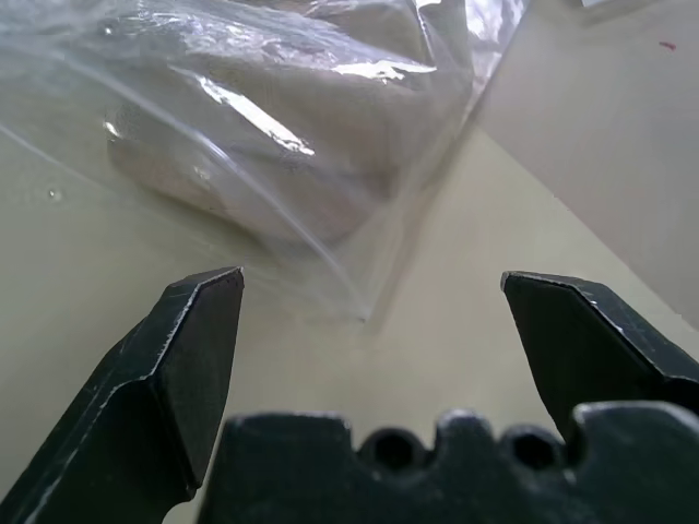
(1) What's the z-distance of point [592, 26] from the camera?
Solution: 35.0 centimeters
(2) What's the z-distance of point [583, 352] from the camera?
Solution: 7.1 centimeters
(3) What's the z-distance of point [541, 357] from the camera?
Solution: 8.6 centimeters
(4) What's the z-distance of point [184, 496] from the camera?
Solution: 6.7 centimeters
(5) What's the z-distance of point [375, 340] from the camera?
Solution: 15.2 centimeters
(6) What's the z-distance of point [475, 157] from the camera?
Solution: 25.8 centimeters
